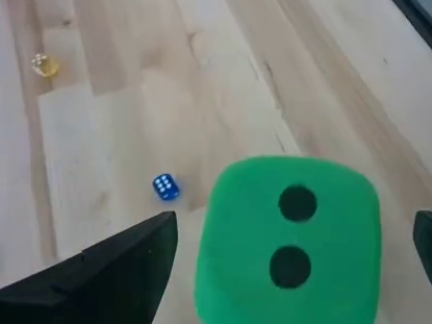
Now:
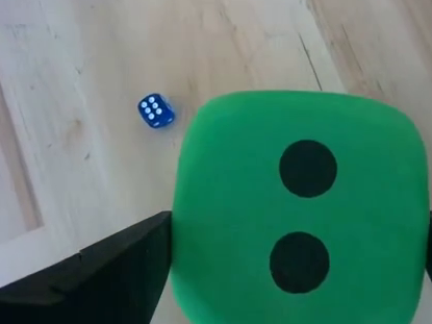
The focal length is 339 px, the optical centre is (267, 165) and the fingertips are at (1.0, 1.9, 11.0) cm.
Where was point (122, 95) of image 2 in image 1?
[140, 174]
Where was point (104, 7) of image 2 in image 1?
[134, 115]
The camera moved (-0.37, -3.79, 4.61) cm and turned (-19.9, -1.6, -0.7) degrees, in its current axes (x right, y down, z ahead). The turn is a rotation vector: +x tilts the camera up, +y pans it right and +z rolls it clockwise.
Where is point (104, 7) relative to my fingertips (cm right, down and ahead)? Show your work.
Same point in image 1: (134, 115)
Lens distortion: small
Without the rotation = (134, 115) rotated by (19.9, 1.6, 0.7) degrees = (131, -18)
Parallax in x = 131 − 104 = 27 px
Pixels from centre = 131 − 267 = -136 px
Depth = (focal length × move right − pixels from centre × move ahead) / parallax = (339 × (-0.37) − (-136) × 4.61) / 27 = (-125.43 − (-626.96)) / 27 = 501.53 / 27 = 18.6 cm
Right of the camera = (x − centre x) × depth / focal length = (104 − 267) × 18.6 / 339 = -8.9 cm
Down from the camera = (y − centre y) × depth / focal length = (7 − 165) × 18.6 / 339 = -8.7 cm
Offset = (right, down, depth) − fingertips = (-8.9, -8.7, 18.6) − (1.0, 1.9, 11.0) = (-9.9, -10.6, 7.6) cm
Between the fingers? no
